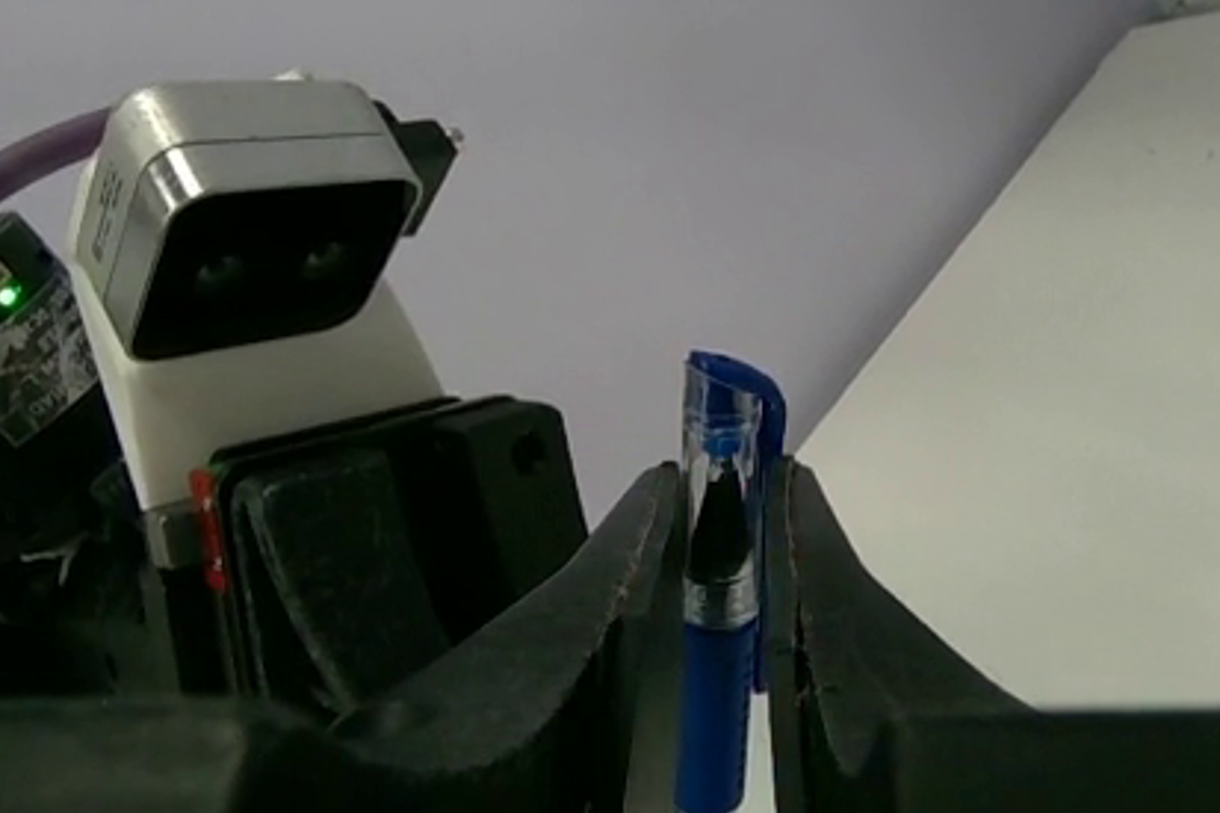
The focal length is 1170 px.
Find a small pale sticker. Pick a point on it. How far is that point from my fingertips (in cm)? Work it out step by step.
Where the fingertips would meet: pixel (729, 499), depth ≈ 14.9 cm
Small pale sticker: pixel (28, 371), depth ≈ 21.9 cm
Forward = object depth − fingertip depth = 21.9 − 14.9 = 7.0 cm
Right of the fingertips ≈ -13.6 cm
Down from the fingertips ≈ -1.5 cm
Distance = √(forward² + right² + down²) = √(7.0² + (-13.6)² + (-1.5)²) = 15.4 cm
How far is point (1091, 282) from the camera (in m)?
0.65
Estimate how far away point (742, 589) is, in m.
0.14
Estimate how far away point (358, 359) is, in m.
0.21
